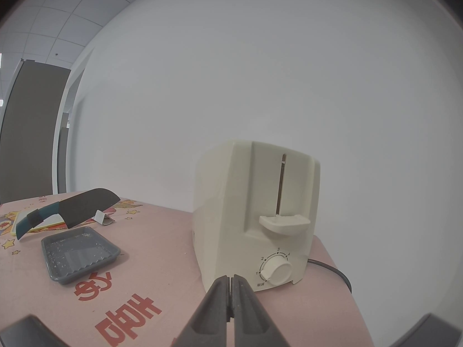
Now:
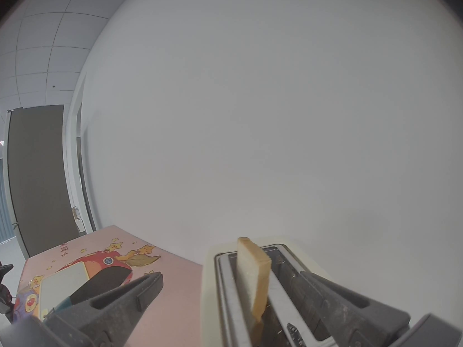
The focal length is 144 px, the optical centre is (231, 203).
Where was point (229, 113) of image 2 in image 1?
[222, 94]
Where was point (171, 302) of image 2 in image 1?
[153, 221]
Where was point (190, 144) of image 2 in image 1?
[191, 111]
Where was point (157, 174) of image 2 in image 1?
[157, 133]
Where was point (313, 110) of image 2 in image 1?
[272, 97]
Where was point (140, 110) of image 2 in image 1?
[153, 85]
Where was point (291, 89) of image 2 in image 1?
[262, 85]
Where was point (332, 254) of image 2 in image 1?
hidden
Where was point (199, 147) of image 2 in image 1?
[197, 113]
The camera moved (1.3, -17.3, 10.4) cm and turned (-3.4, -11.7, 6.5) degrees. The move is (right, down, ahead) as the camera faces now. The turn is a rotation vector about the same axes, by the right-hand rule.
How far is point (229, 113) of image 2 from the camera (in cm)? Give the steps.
Same point in image 1: (222, 94)
Lens distortion: too large to triangulate
Depth by eye: about 24.3 cm
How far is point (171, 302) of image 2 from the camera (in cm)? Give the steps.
Same point in image 1: (153, 221)
Lens distortion: too large to triangulate
Depth by eye: about 26.4 cm
